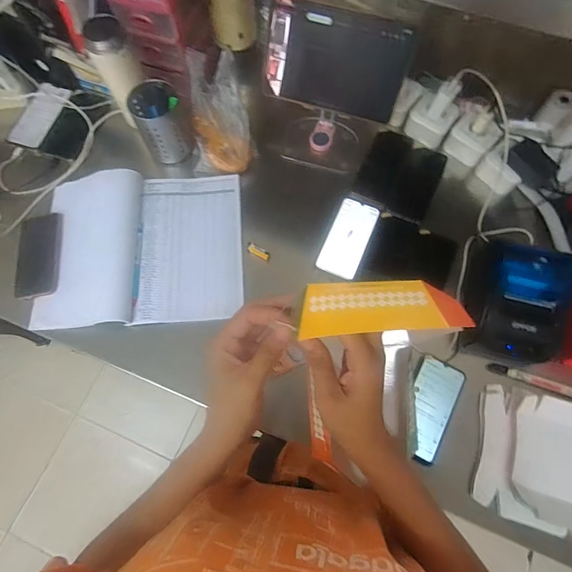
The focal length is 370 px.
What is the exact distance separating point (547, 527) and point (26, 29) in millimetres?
1216

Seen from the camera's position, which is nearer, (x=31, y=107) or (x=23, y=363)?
(x=31, y=107)

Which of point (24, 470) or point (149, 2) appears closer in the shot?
point (149, 2)

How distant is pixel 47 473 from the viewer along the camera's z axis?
123.9 centimetres

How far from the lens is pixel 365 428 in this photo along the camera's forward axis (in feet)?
1.049

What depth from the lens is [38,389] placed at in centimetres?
133.1

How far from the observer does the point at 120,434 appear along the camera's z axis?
51.80 inches

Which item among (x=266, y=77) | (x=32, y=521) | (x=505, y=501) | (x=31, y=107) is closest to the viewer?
(x=505, y=501)

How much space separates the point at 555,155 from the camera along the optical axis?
72.3 centimetres

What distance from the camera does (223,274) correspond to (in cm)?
68.4

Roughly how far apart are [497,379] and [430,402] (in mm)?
127

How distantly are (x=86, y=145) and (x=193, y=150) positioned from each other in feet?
0.735

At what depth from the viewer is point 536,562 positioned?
117.1 centimetres

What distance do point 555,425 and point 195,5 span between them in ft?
3.242

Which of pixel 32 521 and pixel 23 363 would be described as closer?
pixel 32 521

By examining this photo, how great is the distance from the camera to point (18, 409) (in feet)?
4.326

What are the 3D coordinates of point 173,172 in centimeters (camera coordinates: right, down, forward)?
(-24.5, -24.7, 81.6)

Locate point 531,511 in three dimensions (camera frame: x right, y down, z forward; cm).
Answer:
(34.6, 31.8, 52.7)

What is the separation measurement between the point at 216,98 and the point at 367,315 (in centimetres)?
57.7

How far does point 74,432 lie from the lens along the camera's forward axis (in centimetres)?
128.5

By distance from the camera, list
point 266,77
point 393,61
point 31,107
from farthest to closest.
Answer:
point 31,107
point 266,77
point 393,61

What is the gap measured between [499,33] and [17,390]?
1.743 meters

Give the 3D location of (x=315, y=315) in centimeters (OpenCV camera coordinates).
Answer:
(2.2, 2.3, 28.6)
